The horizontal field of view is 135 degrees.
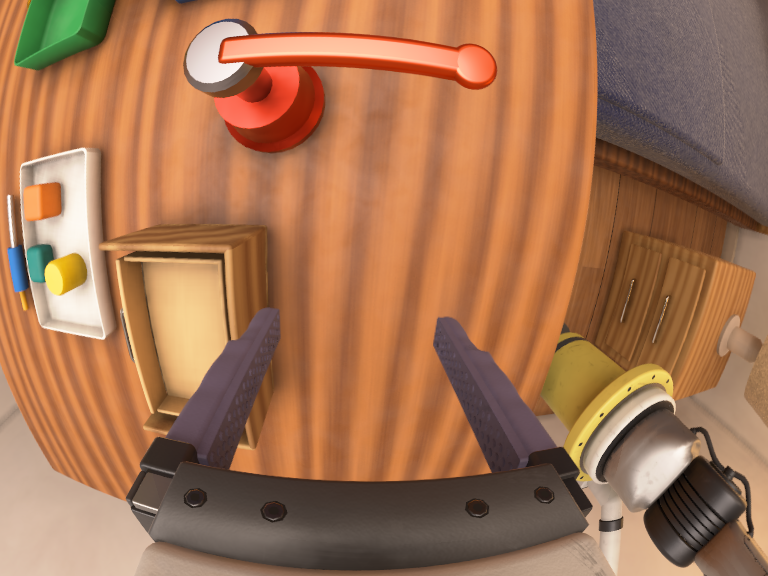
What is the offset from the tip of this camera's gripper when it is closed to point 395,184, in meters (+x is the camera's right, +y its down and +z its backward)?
(0.023, -0.112, -0.114)

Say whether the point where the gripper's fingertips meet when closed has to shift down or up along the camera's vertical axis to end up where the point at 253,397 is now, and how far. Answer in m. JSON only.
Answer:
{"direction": "down", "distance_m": 0.021}

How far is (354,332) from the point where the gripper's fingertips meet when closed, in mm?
159

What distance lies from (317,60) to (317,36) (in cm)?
1.3

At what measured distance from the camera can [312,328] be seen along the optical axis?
317mm

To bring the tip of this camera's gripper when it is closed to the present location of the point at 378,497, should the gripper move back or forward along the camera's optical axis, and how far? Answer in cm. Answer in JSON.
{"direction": "back", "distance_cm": 11.5}

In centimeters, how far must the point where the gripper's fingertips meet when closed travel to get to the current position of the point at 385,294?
14.7

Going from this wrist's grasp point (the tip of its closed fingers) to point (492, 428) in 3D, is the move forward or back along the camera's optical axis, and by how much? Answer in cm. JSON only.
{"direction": "back", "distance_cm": 7.3}

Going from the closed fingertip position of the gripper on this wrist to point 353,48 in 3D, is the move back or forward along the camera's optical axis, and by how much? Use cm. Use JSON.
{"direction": "back", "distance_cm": 4.2}

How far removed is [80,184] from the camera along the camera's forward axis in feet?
0.78

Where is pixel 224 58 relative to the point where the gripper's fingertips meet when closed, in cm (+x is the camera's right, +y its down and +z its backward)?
(-6.5, -13.3, 4.7)

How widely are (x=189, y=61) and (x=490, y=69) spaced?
15.4 centimetres

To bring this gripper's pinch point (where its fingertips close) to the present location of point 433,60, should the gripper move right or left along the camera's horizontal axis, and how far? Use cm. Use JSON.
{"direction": "right", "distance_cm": 3.7}

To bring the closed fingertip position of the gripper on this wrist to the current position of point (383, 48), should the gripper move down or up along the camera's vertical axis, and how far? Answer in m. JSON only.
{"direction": "up", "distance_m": 0.134}

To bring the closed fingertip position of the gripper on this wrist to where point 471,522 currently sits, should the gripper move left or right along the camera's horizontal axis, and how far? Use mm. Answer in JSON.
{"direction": "right", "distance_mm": 29}

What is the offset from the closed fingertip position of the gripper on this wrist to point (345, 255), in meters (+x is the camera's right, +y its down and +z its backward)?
(-0.022, -0.050, -0.131)

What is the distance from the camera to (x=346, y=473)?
0.39m

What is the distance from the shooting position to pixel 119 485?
1.272ft

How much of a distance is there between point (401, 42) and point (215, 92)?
0.314ft

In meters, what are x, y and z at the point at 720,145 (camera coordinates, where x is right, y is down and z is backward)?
(1.089, -0.461, -0.576)
